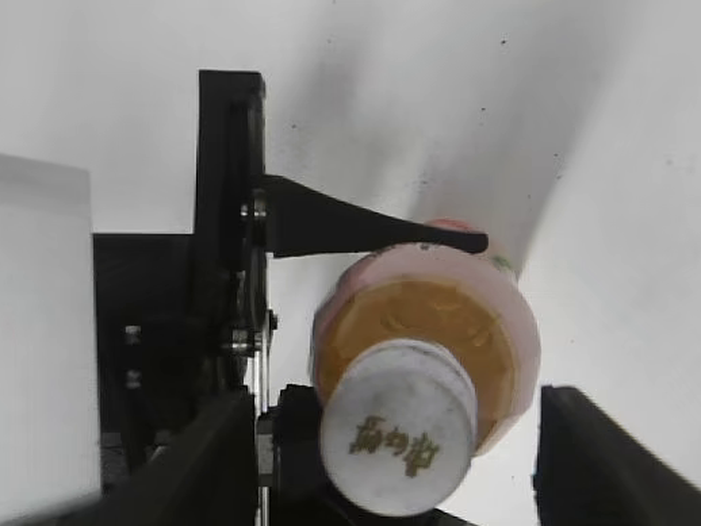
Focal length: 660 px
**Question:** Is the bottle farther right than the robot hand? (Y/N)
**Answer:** Y

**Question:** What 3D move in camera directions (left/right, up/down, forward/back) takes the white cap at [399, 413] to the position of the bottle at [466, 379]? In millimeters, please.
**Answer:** right: 13 mm; up: 5 mm; forward: 8 mm

